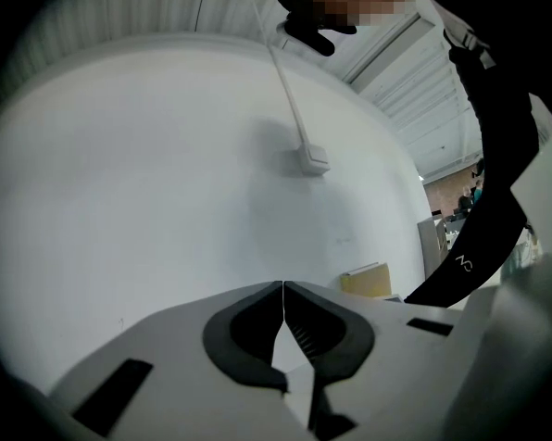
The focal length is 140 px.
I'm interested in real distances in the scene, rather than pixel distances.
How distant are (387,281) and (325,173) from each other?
1.271 ft

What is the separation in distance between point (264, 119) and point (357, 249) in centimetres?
51.1

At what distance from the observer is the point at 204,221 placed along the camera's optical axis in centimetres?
25.5

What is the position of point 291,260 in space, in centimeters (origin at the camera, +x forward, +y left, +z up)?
(30.9, -3.4, -9.2)

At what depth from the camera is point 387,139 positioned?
839 millimetres

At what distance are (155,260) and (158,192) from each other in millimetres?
131

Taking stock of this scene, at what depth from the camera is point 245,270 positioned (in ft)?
0.873

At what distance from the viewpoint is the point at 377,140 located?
71.8 cm

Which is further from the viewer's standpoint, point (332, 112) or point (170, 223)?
point (332, 112)

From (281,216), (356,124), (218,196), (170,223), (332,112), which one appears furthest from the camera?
(356,124)

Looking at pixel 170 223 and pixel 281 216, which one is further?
pixel 281 216

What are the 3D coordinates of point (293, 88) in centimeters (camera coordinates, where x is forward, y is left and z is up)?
(48.9, -7.4, 60.8)

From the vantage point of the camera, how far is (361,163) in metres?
0.536

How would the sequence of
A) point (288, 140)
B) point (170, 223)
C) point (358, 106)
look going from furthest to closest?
point (358, 106)
point (288, 140)
point (170, 223)

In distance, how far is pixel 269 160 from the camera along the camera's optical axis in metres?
0.345

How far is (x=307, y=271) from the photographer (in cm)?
31.9

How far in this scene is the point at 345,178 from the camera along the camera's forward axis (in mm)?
459

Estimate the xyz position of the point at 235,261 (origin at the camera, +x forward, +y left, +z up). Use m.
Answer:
(0.263, 0.078, -0.080)

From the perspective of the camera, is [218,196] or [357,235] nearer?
[218,196]

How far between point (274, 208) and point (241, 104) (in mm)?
355

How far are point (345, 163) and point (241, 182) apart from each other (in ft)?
1.370

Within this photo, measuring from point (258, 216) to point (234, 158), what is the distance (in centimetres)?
15.0

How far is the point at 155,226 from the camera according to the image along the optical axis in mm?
216
